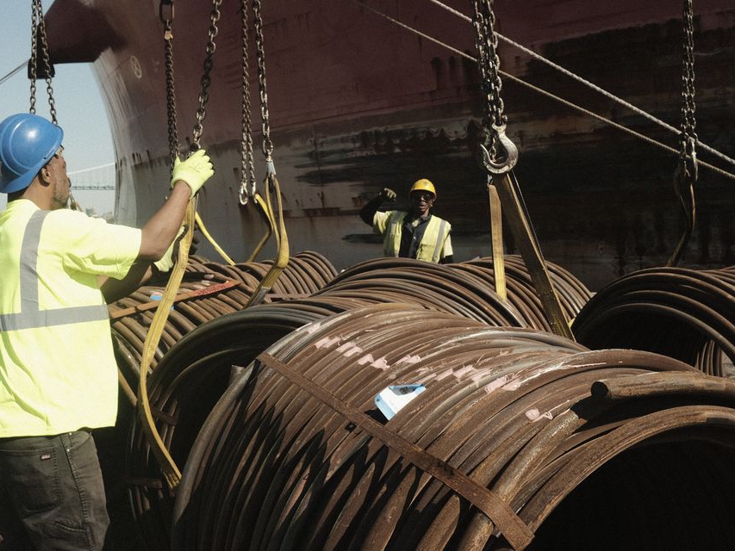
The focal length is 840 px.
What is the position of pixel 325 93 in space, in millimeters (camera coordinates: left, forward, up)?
(683, 13491, 2945)

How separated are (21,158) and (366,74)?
32.7 feet

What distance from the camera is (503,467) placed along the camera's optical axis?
2.17 m

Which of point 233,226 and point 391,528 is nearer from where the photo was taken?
point 391,528

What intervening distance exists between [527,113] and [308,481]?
9064 mm

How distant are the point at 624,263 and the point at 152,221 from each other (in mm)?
8074

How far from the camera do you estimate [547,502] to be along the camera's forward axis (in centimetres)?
210

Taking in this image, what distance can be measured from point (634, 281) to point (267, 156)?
2.24 m

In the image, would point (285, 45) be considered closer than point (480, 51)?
No

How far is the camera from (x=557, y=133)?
34.9ft

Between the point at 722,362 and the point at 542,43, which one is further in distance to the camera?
the point at 542,43

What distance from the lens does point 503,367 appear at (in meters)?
2.67

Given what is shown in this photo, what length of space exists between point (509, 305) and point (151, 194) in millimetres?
18666

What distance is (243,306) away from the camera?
5668 mm

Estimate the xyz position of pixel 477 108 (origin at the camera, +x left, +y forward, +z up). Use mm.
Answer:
(-1505, 11430, 2289)

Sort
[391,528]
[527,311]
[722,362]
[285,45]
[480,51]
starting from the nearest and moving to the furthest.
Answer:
[391,528]
[480,51]
[527,311]
[722,362]
[285,45]

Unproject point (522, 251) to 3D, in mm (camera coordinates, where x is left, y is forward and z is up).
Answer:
(-710, 3839, 109)

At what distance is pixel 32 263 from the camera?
9.71 feet

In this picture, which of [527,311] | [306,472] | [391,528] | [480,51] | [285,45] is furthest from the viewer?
[285,45]

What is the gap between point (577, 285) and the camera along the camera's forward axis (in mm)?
6706

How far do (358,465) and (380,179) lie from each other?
35.1ft

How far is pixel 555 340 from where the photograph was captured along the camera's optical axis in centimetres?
314

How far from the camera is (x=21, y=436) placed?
2.97m
